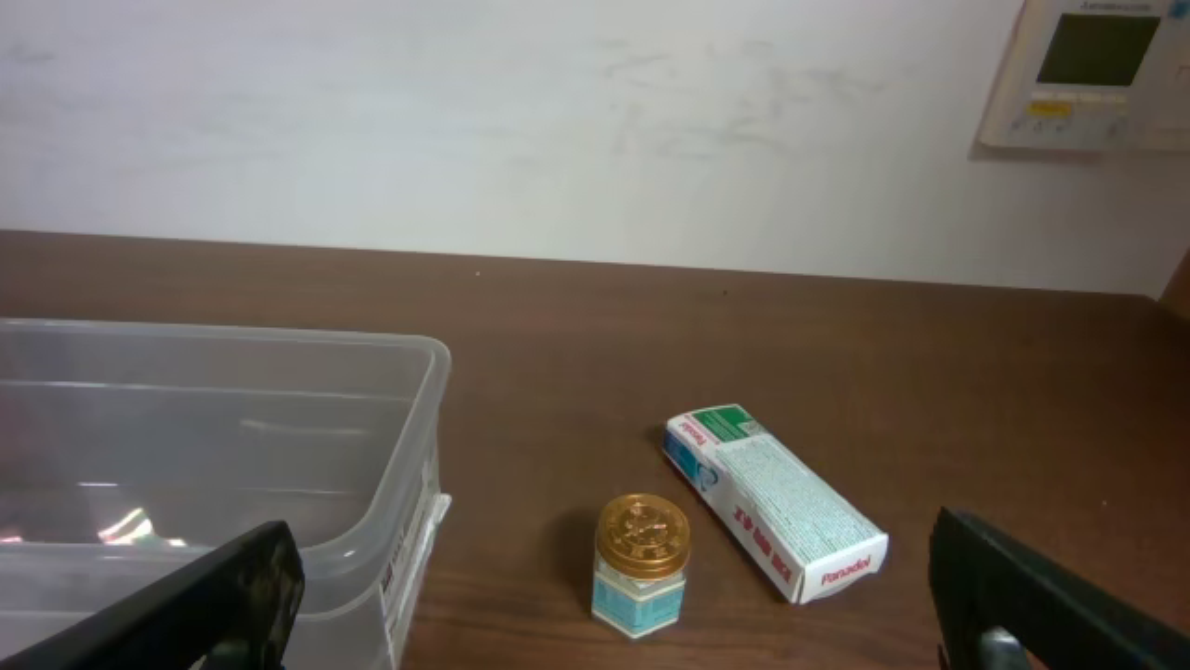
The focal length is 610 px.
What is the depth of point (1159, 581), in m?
0.306
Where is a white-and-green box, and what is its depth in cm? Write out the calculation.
Pixel: (772, 503)
Edge pixels: (668, 420), (854, 581)
Size in pixels = √((854 - 668)² + (581 - 420)²) = 246 px
Actual size ≈ 12.5 cm
Distance = focal length · actual size / size in pixels = 610 · 12.5 / 246 = 31.0 cm
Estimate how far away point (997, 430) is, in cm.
41.0
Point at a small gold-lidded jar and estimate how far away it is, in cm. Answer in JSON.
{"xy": [642, 561], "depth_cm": 24.0}
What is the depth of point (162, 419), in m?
0.303
